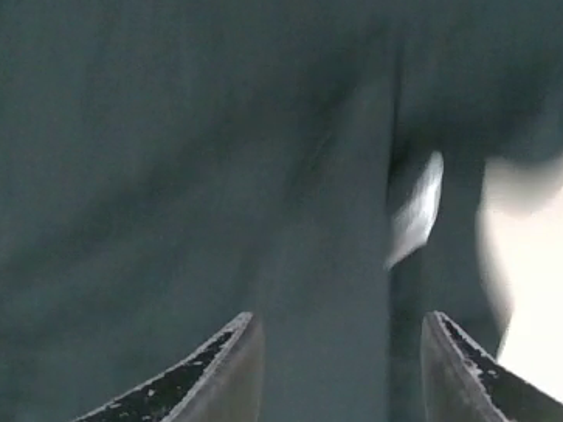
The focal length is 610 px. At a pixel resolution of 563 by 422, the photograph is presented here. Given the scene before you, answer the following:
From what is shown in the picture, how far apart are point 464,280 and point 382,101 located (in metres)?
0.08

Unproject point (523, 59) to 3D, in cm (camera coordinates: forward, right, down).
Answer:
(21.6, 8.9, -5.6)

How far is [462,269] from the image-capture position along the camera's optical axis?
9.93 inches

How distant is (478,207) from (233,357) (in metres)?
0.16

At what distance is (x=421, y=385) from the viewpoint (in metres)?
0.27

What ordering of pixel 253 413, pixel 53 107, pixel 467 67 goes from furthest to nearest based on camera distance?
pixel 53 107 → pixel 467 67 → pixel 253 413

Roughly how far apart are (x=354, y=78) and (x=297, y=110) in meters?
0.03

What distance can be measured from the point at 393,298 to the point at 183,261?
91 millimetres

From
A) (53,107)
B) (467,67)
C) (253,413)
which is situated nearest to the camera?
(253,413)

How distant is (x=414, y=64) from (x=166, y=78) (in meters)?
0.10

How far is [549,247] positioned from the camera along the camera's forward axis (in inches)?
9.77

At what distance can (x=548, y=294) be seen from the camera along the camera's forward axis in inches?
9.99

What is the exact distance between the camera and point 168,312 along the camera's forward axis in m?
0.27

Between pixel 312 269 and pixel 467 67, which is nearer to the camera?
pixel 467 67

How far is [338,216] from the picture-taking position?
0.831 ft

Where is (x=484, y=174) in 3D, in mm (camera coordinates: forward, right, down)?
(242, 83, -15)

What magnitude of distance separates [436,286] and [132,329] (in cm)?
13.5

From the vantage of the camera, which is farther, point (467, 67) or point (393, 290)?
point (393, 290)

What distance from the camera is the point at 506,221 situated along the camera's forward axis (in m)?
0.25

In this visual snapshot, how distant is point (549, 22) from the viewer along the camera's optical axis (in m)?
0.21

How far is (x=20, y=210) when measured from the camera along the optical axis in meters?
0.27

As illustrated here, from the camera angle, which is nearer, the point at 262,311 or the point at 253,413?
the point at 253,413

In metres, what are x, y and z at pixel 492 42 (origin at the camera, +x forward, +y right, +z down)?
(0.217, 0.077, -0.062)
